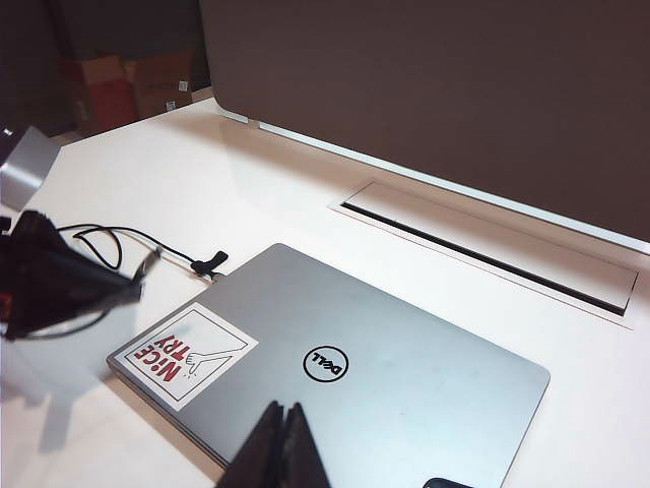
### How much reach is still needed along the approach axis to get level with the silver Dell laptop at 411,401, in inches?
around 7.7 in

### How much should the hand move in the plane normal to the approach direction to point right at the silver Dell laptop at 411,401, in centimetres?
7.1 cm right, 22.7 cm down

